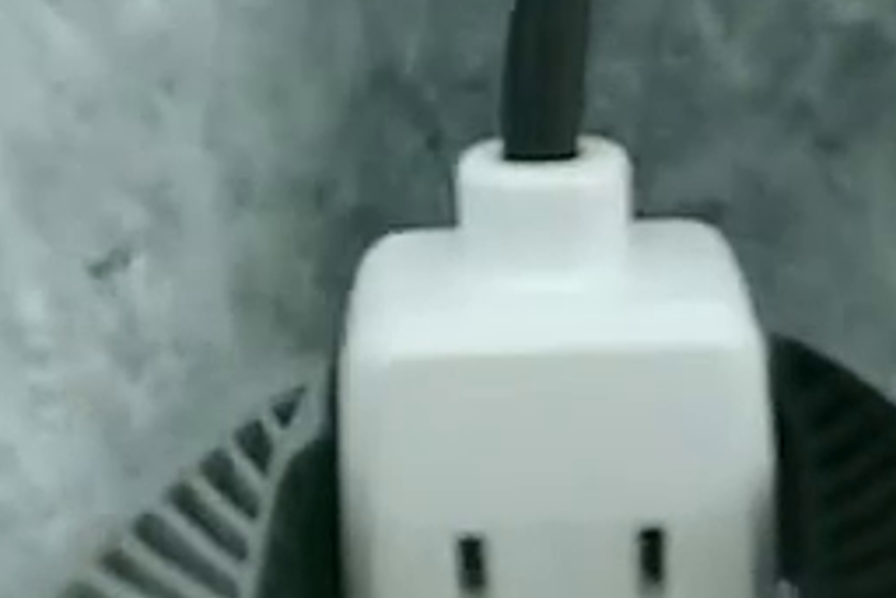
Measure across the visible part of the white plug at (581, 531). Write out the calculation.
Physical size ≈ 2.7 cm
Opposite edges: (345, 546), (771, 520)
Size in pixels = √((771 - 345)² + (546 - 520)²) = 427 px
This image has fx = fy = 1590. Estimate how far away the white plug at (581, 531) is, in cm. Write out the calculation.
Distance from the camera = focal length × physical size / size in pixels = 1590 × 2.7 / 427 = 10.1 cm
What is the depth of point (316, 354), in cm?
12.1
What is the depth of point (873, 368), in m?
0.125
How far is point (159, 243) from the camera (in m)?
0.119
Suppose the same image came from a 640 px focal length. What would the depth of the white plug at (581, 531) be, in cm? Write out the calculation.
Distance from the camera = focal length × physical size / size in pixels = 640 × 2.7 / 427 = 4.0 cm
